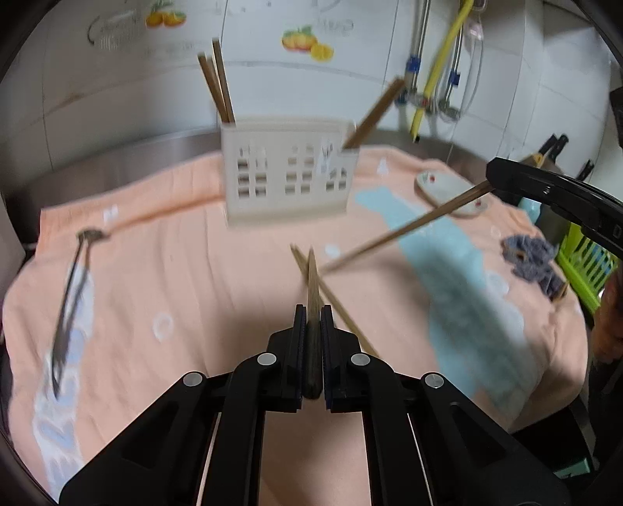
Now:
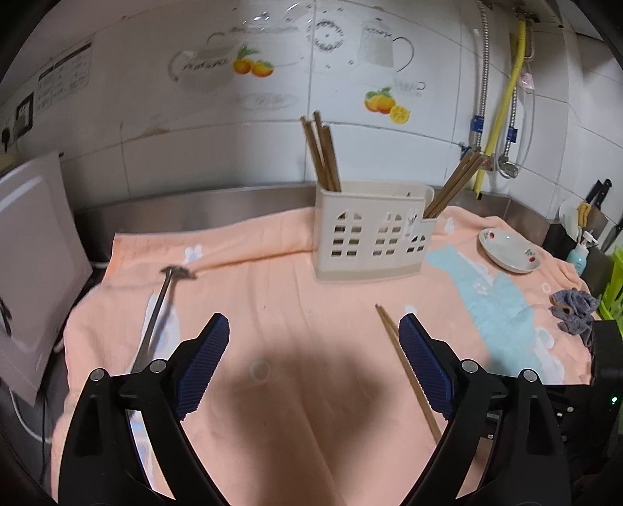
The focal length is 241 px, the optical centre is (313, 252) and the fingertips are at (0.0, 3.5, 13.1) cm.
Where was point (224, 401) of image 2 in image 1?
[127, 362]
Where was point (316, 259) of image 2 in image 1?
[227, 204]
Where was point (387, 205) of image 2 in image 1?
[294, 137]
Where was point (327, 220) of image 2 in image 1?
[229, 158]
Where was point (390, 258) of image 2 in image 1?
[307, 197]
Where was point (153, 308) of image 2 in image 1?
[69, 276]
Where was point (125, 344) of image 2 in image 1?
[48, 317]
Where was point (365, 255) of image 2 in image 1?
[276, 194]
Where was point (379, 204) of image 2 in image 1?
[284, 136]
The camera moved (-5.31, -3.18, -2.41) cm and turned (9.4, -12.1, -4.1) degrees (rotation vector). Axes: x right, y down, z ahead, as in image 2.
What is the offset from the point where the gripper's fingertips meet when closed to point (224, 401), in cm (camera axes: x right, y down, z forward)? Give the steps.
In image 1: (127, 362)
Lens distortion: too large to triangulate
Depth by eye ≈ 19.0 cm
Right of the camera ≈ -8.8 cm
Down from the camera ≈ 14.7 cm
Offset = (right, down, depth) - fingertips = (-8.8, 14.7, 19.0) - (0.0, 3.5, 13.1) = (-8.8, 11.2, 5.9) cm
Between the fingers? no
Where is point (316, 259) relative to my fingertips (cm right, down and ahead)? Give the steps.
In image 1: (227, 204)
Lens distortion: too large to triangulate
Depth by eye ≈ 35.7 cm
Right of the camera = (x - centre x) * depth / focal length = (316 - 313) * 35.7 / 241 = 0.4 cm
Down from the camera = (y - centre y) * depth / focal length = (259 - 252) * 35.7 / 241 = 1.0 cm
Offset = (right, down, depth) - fingertips = (0.4, 1.0, 35.7) - (0.0, 3.5, 13.1) = (0.4, -2.5, 22.6) cm
Between the fingers? no
